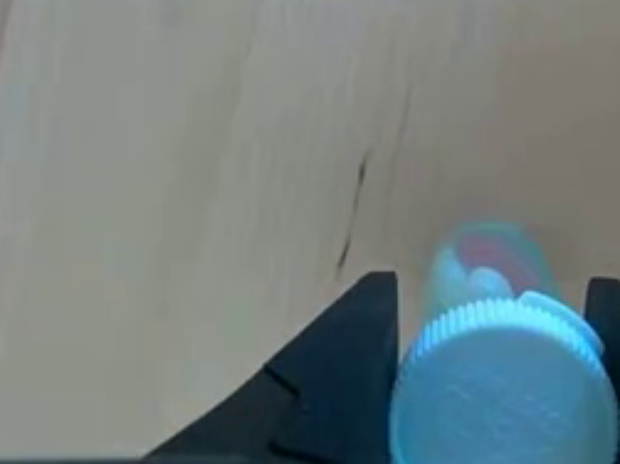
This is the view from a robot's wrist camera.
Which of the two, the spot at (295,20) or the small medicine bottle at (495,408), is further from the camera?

In terms of distance to the camera, between the spot at (295,20) and the small medicine bottle at (495,408) the larger belongs to the spot at (295,20).

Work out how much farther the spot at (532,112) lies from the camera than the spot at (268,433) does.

From the viewpoint, the spot at (532,112) is farther than the spot at (268,433) by approximately 7.5 centimeters.

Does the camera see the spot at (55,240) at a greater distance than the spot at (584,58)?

Yes.

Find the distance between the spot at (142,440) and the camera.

The distance between the camera and the spot at (142,440) comes out to 17.2 centimeters.

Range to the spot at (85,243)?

The spot at (85,243) is at a depth of 16.6 centimeters.

